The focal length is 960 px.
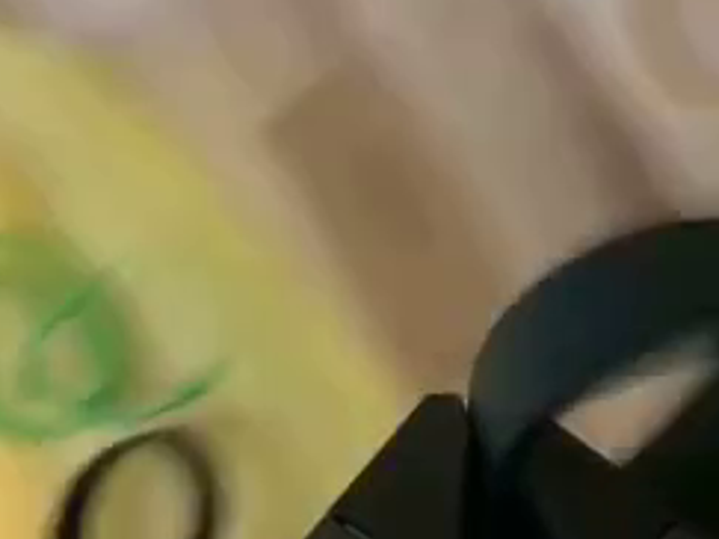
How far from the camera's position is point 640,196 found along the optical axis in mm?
230

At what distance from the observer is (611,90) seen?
23.0cm

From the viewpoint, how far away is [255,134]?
0.267 meters

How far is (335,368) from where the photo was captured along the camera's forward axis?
0.874ft

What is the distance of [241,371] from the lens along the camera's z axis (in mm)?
278

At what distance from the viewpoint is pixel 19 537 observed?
0.316m

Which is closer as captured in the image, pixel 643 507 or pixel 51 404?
pixel 643 507

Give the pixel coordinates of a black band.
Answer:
(137,528)

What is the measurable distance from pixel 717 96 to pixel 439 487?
171 millimetres

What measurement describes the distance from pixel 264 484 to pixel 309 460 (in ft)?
0.055

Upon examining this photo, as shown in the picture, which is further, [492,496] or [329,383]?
[329,383]

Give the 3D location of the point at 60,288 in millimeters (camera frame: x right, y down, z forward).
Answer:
(-91, 6, 297)

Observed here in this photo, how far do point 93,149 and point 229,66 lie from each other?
0.167 ft

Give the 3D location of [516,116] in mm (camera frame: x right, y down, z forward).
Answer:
(40, -38, 239)

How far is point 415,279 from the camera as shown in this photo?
0.836 feet

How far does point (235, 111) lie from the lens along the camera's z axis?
26.9cm

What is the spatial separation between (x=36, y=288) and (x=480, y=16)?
0.523 feet

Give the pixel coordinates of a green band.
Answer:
(42, 339)

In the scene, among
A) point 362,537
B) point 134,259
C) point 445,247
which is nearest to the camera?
point 362,537
